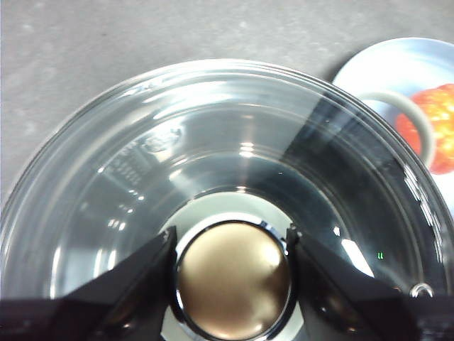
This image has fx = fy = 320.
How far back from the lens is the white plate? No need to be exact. The estimated depth of the white plate from the camera is 0.36 meters.
